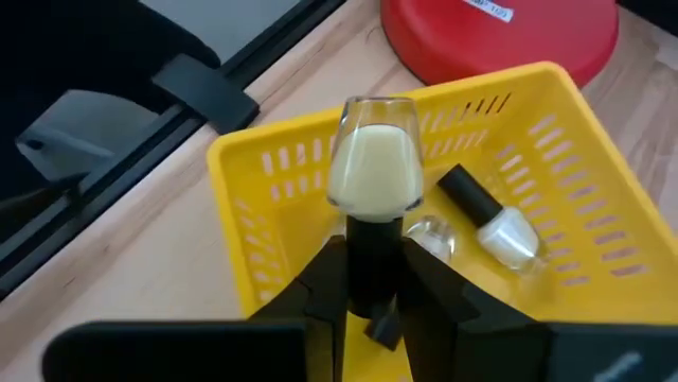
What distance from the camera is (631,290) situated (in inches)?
5.11

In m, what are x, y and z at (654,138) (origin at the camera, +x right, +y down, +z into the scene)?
(0.194, -0.033, 0.209)

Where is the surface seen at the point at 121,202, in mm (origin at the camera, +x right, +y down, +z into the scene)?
(-108, 5, 169)

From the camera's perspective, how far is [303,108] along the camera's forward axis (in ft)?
0.642

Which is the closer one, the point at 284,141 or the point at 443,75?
the point at 284,141

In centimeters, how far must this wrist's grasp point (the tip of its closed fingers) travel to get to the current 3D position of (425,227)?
6.2

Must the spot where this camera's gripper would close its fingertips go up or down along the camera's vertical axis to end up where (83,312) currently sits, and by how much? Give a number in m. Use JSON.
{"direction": "down", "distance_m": 0.035}

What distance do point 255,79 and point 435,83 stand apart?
0.350 ft

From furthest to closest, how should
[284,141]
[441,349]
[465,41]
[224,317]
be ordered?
[465,41] > [224,317] > [284,141] > [441,349]

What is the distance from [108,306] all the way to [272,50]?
161mm

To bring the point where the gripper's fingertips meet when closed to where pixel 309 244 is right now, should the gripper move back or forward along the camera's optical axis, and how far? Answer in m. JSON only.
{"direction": "forward", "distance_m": 0.057}

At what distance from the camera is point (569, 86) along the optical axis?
0.466ft

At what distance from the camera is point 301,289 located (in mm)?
70

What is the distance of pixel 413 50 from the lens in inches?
7.92

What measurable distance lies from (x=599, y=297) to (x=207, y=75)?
0.711 feet

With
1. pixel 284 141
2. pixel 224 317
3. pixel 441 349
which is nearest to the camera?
pixel 441 349

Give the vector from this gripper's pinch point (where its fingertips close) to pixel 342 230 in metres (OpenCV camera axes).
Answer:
(-0.008, 0.000, 0.060)

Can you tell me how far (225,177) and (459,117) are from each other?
0.345 ft

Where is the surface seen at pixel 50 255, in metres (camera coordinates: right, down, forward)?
(-0.134, 0.029, 0.157)

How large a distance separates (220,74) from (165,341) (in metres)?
0.179

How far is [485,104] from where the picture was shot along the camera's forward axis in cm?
15.3

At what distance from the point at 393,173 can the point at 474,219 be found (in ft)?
0.331

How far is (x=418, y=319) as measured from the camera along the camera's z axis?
0.077m

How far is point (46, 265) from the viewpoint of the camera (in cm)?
15.6

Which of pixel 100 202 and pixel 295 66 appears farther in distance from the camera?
pixel 295 66

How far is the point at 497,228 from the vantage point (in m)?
0.161

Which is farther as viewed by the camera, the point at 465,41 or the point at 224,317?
the point at 465,41
